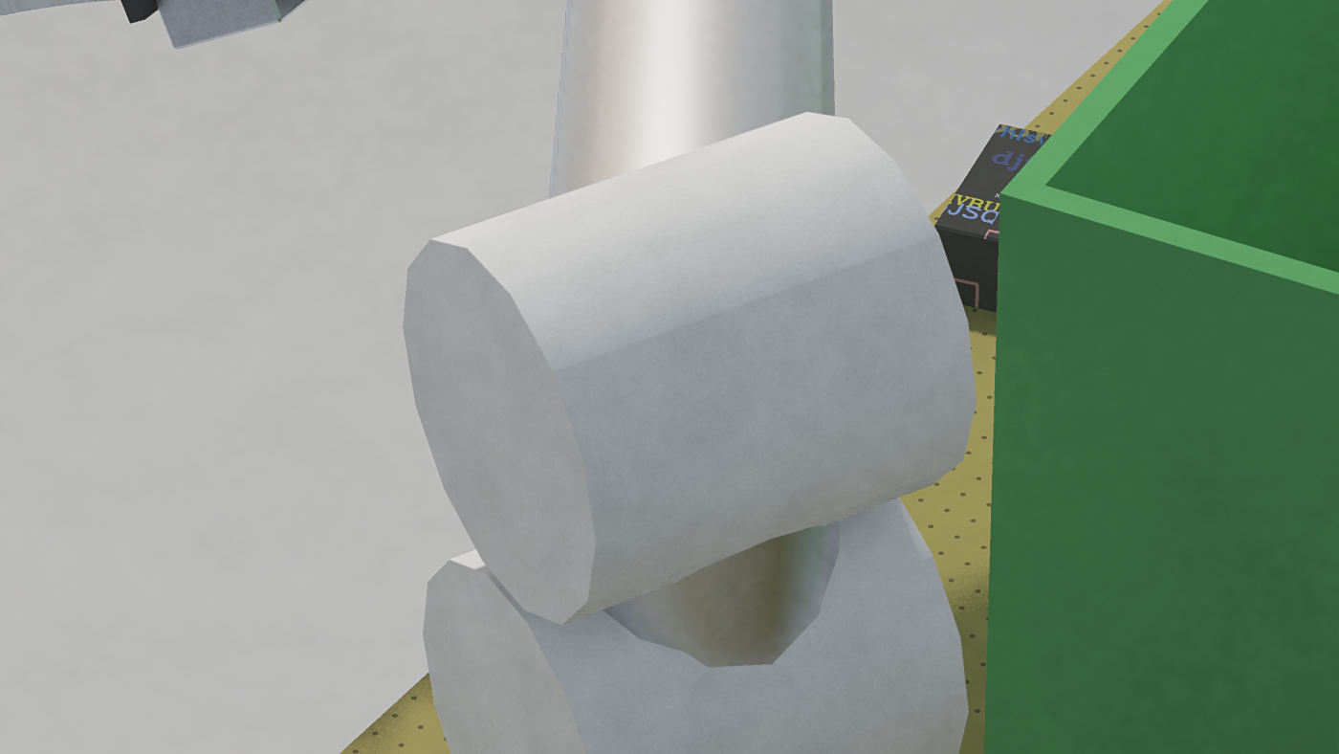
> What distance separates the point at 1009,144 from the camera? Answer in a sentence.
The distance from the camera to the point at 1009,144 is 1.52 meters.
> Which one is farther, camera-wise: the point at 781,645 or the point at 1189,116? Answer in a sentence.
Given the point at 781,645 and the point at 1189,116, the farther one from the lens is the point at 1189,116.
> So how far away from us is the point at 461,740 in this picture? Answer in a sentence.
In this image, the depth of the point at 461,740 is roughly 1.10 meters.
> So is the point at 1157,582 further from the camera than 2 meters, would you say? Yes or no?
No
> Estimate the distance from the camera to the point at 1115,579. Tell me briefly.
The camera depth at the point at 1115,579 is 1.21 meters.
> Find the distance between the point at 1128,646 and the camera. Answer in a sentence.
The point at 1128,646 appears at a camera distance of 1.22 meters.
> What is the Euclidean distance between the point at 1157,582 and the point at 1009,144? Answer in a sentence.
Taking depth into account, the point at 1157,582 and the point at 1009,144 are 0.34 meters apart.
